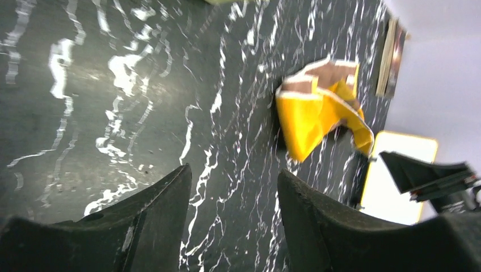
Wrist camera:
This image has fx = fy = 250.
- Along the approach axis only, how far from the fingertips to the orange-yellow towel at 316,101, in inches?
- roughly 9.6 inches
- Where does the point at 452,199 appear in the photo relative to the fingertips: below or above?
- below
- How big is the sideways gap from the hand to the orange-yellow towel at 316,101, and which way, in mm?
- 140 millimeters to the right
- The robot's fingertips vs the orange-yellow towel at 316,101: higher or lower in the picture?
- lower
